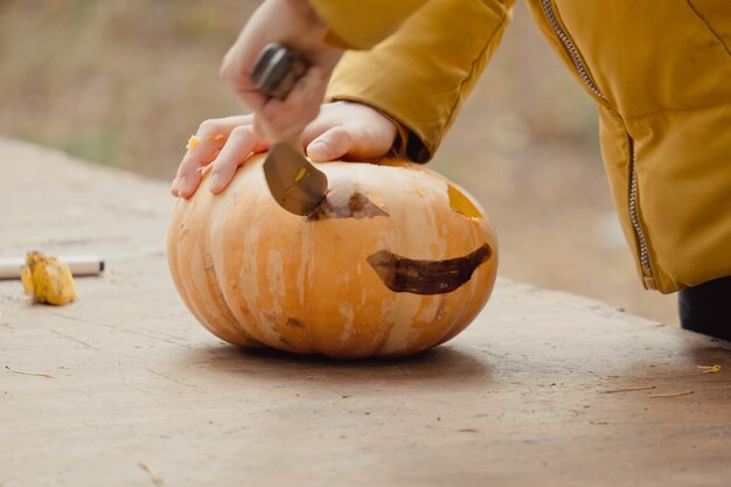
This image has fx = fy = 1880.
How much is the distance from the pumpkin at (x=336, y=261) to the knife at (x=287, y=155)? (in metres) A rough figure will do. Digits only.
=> 0.11
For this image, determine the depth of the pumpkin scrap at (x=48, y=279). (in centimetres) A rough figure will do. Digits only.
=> 165
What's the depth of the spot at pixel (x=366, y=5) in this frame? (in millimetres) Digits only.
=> 1133
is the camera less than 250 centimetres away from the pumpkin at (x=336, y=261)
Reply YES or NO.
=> YES.
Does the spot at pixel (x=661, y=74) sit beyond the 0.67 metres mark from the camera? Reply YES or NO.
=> YES.
